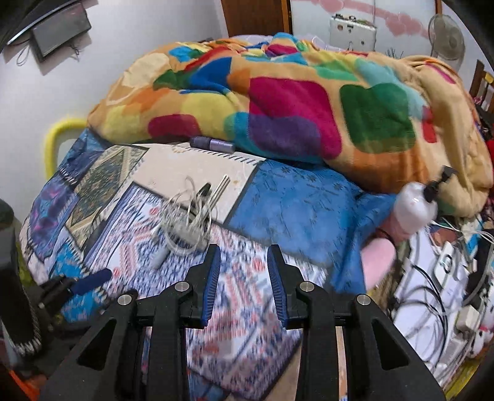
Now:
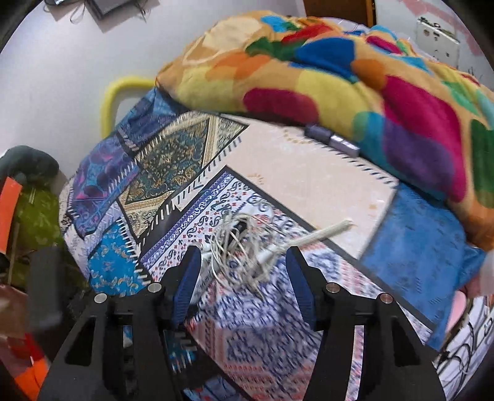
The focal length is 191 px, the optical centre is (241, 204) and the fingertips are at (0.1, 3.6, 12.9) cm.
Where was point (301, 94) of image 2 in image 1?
[185, 114]
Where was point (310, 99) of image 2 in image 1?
[192, 116]
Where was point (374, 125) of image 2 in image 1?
[240, 122]
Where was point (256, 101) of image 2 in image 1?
[156, 128]
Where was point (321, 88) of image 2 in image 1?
[200, 105]
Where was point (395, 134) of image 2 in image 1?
[259, 123]
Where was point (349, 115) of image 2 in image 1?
[221, 120]
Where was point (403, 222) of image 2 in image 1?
[265, 186]
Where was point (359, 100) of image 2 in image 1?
[228, 106]
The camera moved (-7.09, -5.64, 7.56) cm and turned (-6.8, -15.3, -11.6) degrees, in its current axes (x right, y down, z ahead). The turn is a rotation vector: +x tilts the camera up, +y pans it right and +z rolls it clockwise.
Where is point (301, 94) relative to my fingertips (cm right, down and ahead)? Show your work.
Same point in image 1: (185, 114)
Lens distortion: too large to triangulate
Estimated depth ≈ 24.3 cm
Right of the camera ≈ 9.1 cm
Down from the camera ≈ -16.7 cm
Offset = (right, down, depth) - fingertips = (9.1, -16.7, 24.3) - (0.1, 3.6, 12.9) = (9.0, -20.3, 11.4) cm
Would the fingertips close on that exact spot? no
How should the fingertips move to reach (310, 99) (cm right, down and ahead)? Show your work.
Same point in image 1: (192, 116)
Lens distortion: too large to triangulate
Estimated depth ≈ 23.9 cm
Right of the camera ≈ 10.3 cm
Down from the camera ≈ -15.6 cm
Offset = (right, down, depth) - fingertips = (10.3, -15.6, 23.9) - (0.1, 3.6, 12.9) = (10.2, -19.2, 11.0) cm
Would the fingertips close on that exact spot? no
